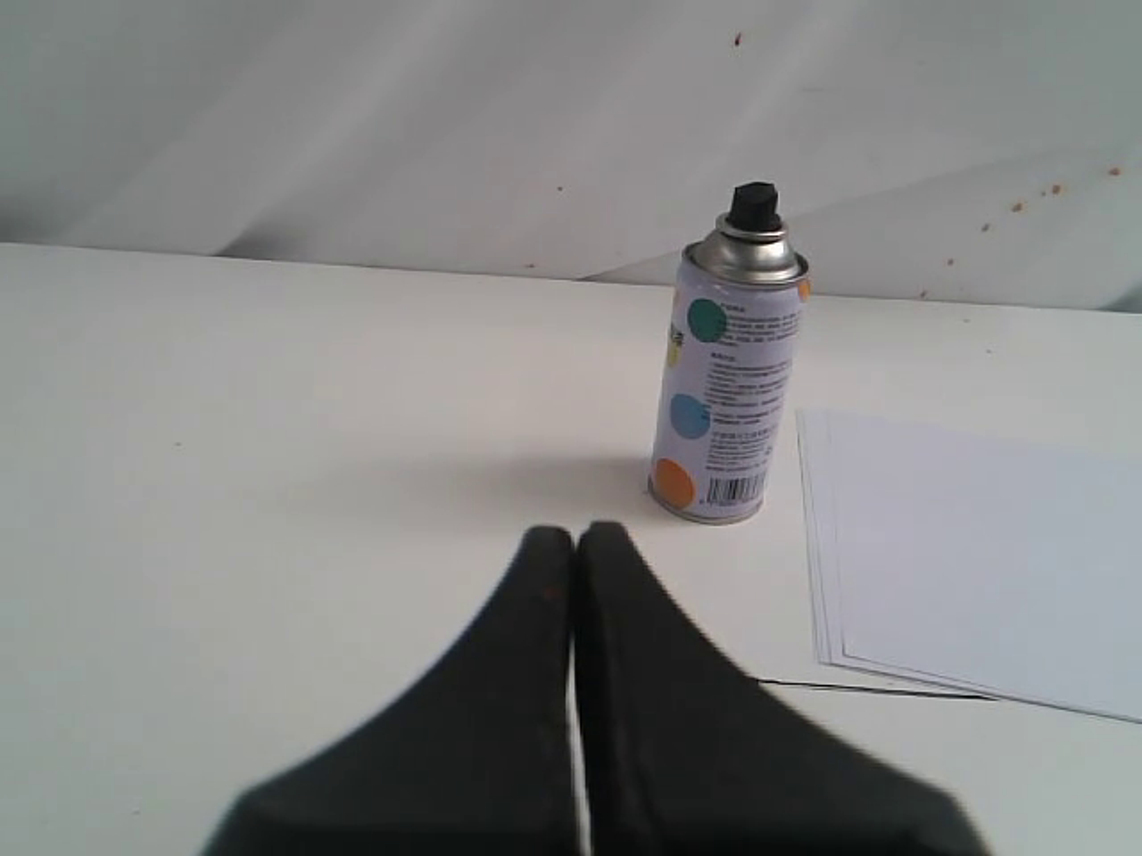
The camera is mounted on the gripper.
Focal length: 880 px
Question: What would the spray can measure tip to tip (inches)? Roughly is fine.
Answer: 7 inches

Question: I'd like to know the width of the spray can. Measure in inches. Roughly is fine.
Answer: 2 inches

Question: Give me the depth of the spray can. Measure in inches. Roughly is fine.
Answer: 16 inches

